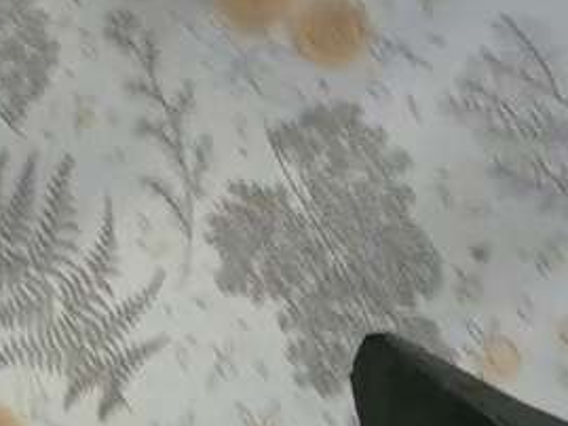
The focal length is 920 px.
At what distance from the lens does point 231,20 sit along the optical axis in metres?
0.392

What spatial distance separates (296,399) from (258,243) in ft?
0.209

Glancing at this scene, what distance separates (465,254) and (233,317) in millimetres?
93

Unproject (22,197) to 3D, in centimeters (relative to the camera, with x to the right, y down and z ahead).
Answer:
(-12.3, -0.8, 41.7)

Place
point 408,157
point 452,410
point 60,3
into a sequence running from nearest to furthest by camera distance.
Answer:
point 452,410 → point 408,157 → point 60,3

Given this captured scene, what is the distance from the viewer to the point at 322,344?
0.361 meters

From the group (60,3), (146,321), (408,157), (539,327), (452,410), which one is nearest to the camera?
(452,410)

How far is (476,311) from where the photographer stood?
0.344 m

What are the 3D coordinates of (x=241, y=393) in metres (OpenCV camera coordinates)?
(-0.018, 0.073, 0.369)

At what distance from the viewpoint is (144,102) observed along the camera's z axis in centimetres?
40.2

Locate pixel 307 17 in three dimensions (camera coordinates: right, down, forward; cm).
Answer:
(0.8, -7.9, 38.1)

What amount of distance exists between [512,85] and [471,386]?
0.247 m

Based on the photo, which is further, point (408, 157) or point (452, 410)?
point (408, 157)

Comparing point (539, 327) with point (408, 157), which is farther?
point (408, 157)

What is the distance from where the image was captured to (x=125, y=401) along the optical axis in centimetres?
38.6

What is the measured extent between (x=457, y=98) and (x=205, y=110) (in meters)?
0.101

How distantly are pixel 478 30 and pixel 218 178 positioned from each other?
114 millimetres

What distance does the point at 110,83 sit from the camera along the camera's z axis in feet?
1.341

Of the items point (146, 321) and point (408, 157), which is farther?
point (146, 321)

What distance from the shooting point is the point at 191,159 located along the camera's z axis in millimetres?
390

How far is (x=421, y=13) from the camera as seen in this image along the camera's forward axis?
14.39 inches

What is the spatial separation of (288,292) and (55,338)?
11.1cm

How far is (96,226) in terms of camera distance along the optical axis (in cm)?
40.2
